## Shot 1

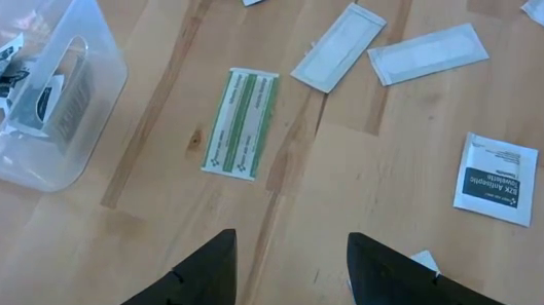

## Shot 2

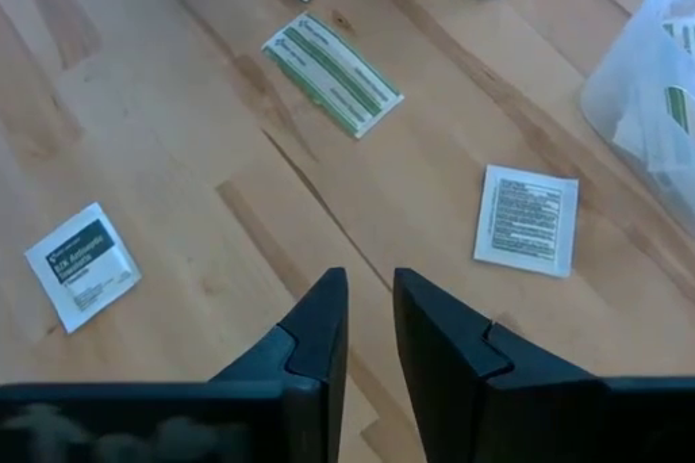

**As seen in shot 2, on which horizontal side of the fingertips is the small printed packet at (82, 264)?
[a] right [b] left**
b

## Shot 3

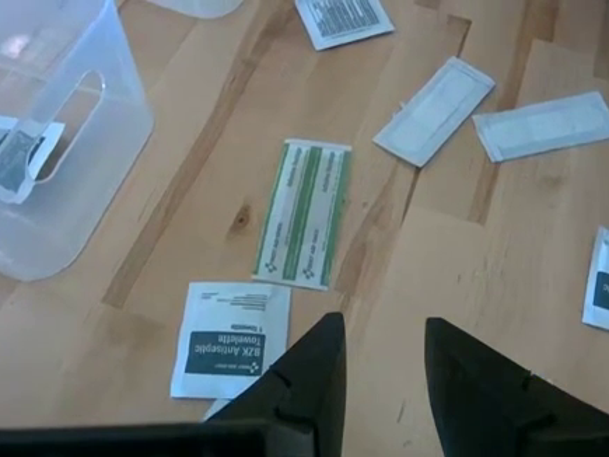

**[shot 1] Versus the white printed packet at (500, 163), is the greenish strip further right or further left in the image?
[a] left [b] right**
a

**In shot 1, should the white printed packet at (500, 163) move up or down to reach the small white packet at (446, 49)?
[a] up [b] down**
a

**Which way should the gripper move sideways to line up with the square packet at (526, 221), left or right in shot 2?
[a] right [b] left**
a

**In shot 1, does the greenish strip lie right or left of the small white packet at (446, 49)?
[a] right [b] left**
b

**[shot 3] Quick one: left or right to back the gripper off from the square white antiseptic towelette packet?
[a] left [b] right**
b

